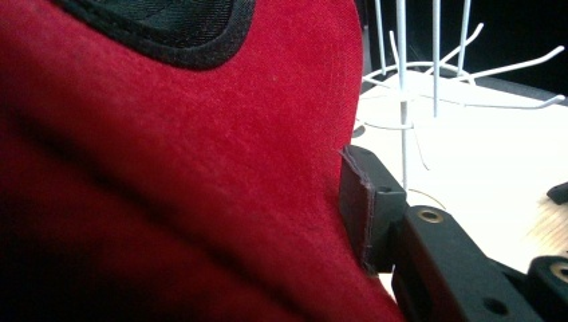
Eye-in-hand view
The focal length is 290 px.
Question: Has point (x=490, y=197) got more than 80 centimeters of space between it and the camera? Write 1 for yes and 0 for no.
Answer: 0

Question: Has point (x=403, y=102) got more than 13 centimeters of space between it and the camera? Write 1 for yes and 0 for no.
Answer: 1

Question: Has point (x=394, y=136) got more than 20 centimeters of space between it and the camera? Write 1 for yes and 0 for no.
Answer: 1

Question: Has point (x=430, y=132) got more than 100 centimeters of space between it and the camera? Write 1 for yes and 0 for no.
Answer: 0

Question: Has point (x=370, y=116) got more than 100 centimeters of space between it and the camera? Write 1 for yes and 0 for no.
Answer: 0

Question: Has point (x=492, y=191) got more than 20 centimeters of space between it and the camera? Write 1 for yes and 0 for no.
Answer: 1

